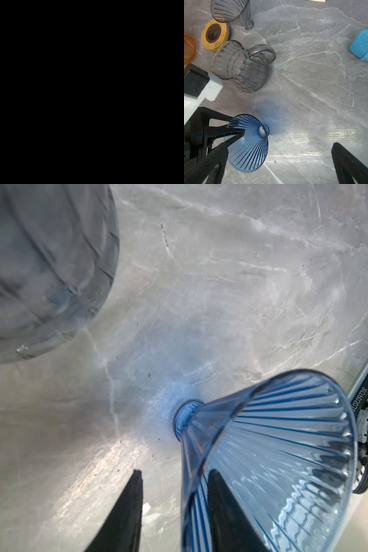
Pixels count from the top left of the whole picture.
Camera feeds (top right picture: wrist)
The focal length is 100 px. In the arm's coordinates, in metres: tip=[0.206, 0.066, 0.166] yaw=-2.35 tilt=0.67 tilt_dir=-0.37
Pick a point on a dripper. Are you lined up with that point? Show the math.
Dripper: pixel (249, 148)
Where the gripper would land, going straight down: (300, 121)
Offset right in the image ≈ -0.103 m
Offset up in the image ≈ -0.050 m
Image right, in the arm's axes = (cos(yaw), sin(yaw)) = (cos(-2.35), sin(-2.35)) = (-0.703, -0.711)
Image up, in the arm's axes = (-sin(yaw), cos(yaw)) = (0.711, -0.703)
Move = offset right × image right + offset up × image up = -0.103 × (-0.703, -0.711) + (-0.050) × (0.711, -0.703) = (0.037, 0.108) m
Goal = tip + move = (0.206, 0.066) + (0.037, 0.108) = (0.243, 0.174) m
Length of the move = √(0.037² + 0.108²) = 0.114 m
Lined up (within 0.02 m)? 0.114 ≥ 0.02, so no
